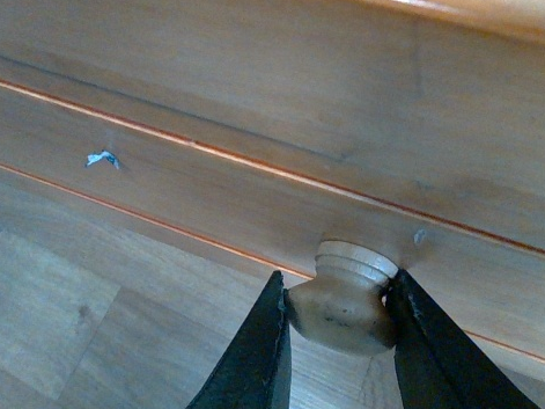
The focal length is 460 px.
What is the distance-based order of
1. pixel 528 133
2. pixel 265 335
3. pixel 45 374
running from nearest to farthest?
pixel 528 133 → pixel 265 335 → pixel 45 374

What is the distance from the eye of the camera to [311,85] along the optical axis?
6.1 cm

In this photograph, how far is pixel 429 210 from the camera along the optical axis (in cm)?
7.4

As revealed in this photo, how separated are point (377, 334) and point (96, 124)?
0.216 feet

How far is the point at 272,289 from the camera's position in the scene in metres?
0.086

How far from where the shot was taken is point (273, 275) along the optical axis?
0.090m

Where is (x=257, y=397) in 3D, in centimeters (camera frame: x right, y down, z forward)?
(-0.2, 2.7, 6.6)

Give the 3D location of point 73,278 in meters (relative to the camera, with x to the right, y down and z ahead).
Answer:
(-0.197, 0.073, 0.467)

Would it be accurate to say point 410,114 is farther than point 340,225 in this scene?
No

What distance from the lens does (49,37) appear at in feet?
0.230

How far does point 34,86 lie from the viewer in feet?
0.278

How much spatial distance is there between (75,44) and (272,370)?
5.7 centimetres

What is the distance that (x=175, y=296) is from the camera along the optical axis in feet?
1.473

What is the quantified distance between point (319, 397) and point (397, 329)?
34.9 centimetres

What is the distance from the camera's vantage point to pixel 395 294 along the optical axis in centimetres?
8.6

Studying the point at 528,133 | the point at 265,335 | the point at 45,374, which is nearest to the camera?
the point at 528,133

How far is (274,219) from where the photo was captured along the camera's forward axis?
98 millimetres

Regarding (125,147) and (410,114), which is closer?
(410,114)

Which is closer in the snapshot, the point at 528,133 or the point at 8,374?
the point at 528,133

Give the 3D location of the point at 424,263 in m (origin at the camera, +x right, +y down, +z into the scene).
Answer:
(0.031, 0.012, 0.093)

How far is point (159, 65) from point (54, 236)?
47.3 cm

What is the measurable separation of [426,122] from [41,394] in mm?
470
